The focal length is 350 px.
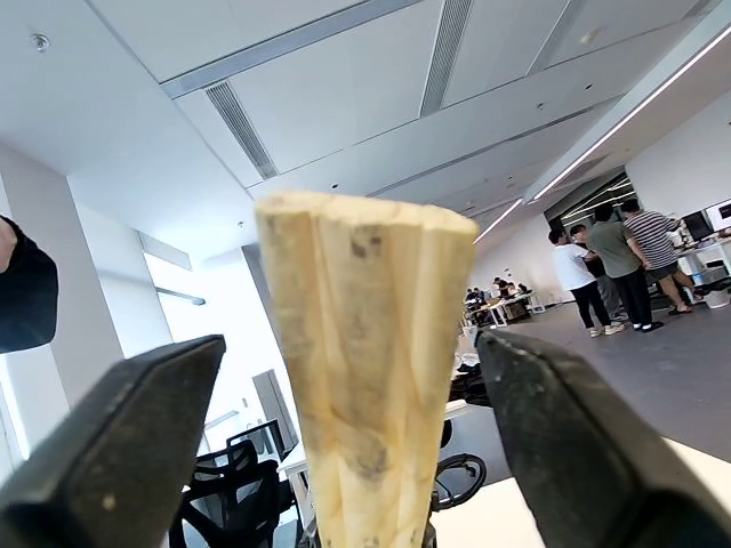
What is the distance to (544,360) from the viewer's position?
0.071 m

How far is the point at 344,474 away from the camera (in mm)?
90

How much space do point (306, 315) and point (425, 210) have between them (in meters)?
0.034

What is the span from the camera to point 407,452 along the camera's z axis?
85mm

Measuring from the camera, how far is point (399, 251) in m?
0.069

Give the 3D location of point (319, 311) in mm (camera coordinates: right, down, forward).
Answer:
(-9, 1, 76)

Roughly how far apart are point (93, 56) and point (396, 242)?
2.189 meters

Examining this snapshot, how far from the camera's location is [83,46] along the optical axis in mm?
1474

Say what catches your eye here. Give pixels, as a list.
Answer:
- white ceiling (342,103)

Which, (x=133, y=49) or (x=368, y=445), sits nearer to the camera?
(x=368, y=445)

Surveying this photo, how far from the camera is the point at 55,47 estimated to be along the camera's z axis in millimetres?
1432

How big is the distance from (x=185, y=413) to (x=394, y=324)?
0.161ft

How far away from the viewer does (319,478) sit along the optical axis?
0.093m

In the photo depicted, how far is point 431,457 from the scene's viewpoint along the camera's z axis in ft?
0.286

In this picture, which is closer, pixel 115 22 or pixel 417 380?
pixel 417 380

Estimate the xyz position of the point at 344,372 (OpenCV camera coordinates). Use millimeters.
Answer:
(-3, 16, 81)

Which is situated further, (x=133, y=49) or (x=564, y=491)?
(x=133, y=49)

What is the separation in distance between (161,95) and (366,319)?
2.328m
